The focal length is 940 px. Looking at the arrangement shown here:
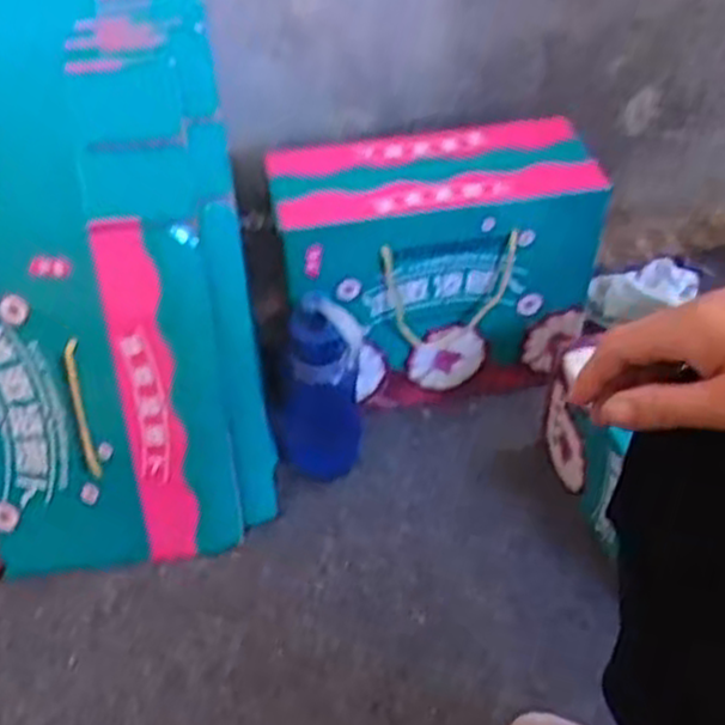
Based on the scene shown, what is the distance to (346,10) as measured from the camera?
1.122 meters

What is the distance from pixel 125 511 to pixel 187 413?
0.399 ft

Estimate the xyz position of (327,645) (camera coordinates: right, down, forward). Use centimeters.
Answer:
(-3.4, 27.5, 87.6)

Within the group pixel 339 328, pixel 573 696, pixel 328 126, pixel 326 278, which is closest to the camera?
pixel 573 696

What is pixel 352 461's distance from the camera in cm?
104.9

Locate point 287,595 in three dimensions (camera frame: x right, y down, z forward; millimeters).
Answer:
(-75, 236, 918)

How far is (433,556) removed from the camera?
0.968 meters

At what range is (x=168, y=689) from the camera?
838 mm

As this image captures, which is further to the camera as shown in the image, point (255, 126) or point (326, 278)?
point (255, 126)

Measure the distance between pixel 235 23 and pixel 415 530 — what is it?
1.924 ft

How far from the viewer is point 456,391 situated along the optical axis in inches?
44.37

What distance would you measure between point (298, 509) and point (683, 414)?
63.2 centimetres

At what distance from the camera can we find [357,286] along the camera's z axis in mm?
1012

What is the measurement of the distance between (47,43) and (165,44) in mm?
108

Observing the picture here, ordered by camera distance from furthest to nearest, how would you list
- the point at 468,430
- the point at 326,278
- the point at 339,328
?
the point at 468,430, the point at 326,278, the point at 339,328

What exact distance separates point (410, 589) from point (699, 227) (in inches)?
27.64

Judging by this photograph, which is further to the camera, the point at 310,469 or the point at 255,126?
the point at 255,126

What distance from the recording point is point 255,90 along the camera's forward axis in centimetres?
116.4

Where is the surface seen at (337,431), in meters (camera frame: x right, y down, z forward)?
(-0.028, 0.082, 1.072)

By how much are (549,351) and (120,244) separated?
508 millimetres

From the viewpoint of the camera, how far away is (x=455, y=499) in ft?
3.328

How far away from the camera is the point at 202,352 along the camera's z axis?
93.5cm

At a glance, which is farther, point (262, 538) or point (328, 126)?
point (328, 126)
